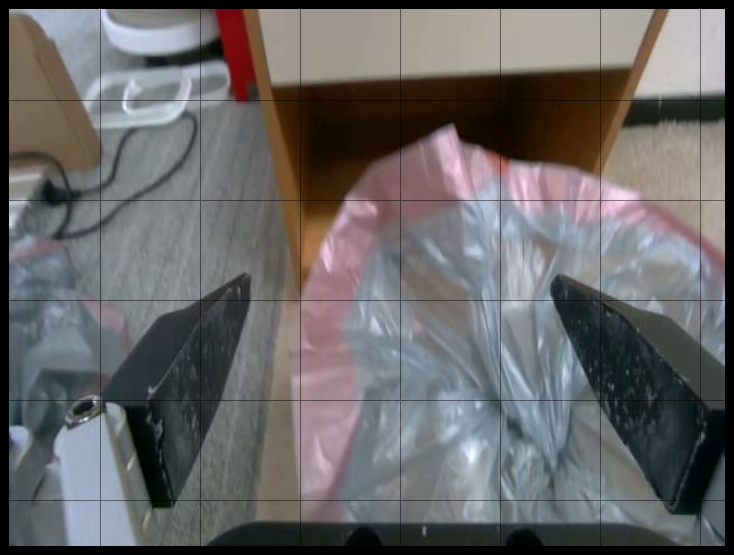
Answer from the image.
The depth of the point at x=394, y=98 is 0.70 m.
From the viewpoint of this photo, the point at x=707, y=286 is 0.20 m away.
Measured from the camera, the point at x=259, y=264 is 0.62 m away.
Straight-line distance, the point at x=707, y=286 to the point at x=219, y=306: 0.25 m.
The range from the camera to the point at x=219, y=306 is 0.10 m.
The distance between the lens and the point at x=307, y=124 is 0.60 m.
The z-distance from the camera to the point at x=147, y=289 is 0.60 m.
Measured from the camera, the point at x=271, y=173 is 0.74 m away.
